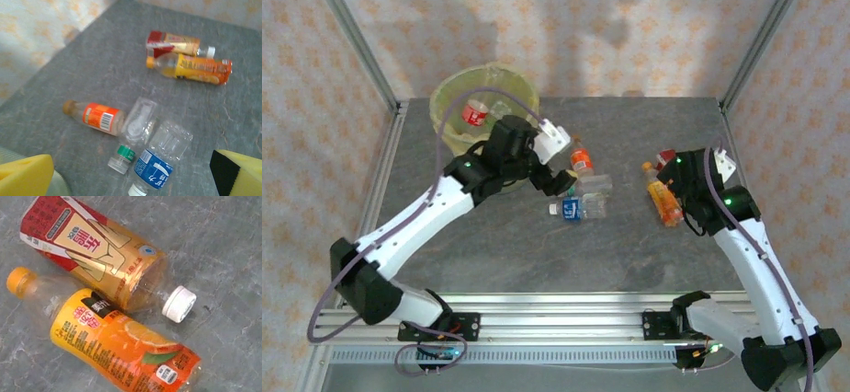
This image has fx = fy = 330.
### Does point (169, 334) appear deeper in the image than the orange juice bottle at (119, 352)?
yes

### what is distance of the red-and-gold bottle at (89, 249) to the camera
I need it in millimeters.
It's roughly 301 mm from the lens.

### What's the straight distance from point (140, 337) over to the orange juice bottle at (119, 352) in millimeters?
Straight line: 21 mm.

